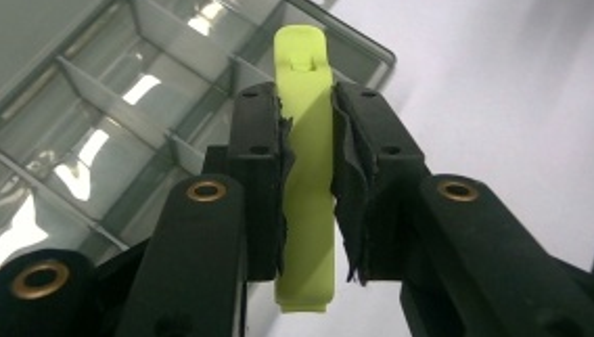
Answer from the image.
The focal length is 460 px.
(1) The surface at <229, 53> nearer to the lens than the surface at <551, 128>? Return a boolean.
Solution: true
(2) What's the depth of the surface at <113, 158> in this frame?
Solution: 0.227 metres
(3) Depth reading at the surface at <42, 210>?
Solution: 0.214 metres
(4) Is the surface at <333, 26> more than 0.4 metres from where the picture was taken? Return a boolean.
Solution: false
